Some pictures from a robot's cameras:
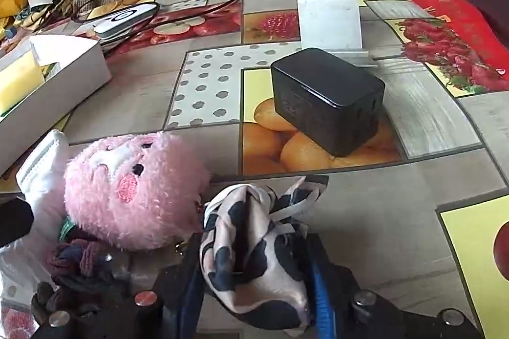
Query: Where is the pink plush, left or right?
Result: left
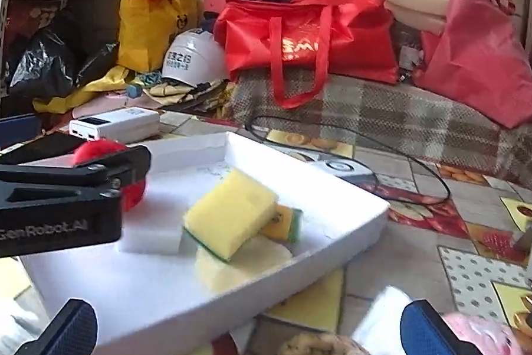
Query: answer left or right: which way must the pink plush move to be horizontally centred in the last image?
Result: left
